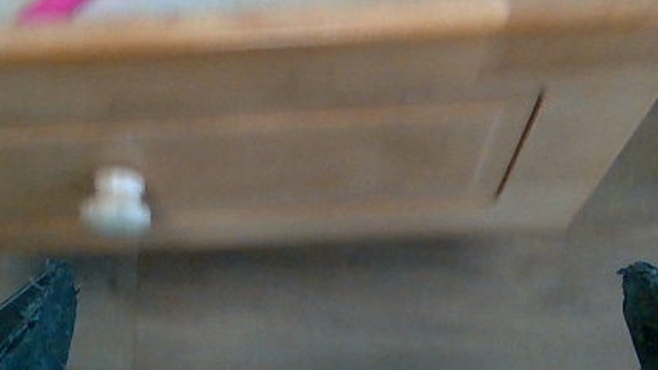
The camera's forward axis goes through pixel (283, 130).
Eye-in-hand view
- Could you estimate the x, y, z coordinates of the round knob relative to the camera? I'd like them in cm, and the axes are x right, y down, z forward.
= (-6.0, 3.0, 23.9)
